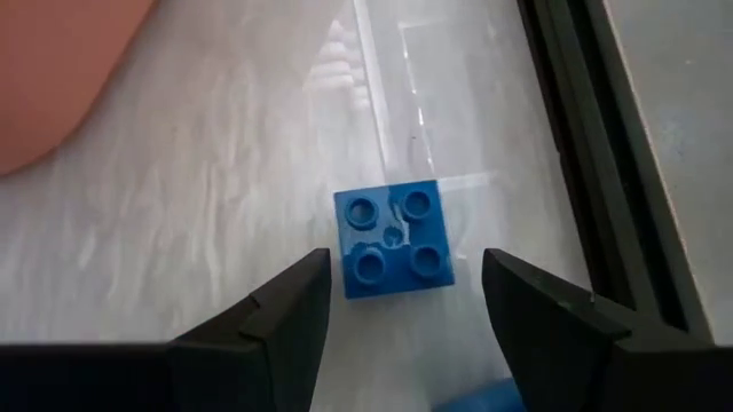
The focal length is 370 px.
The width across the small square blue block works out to 30 millimetres.
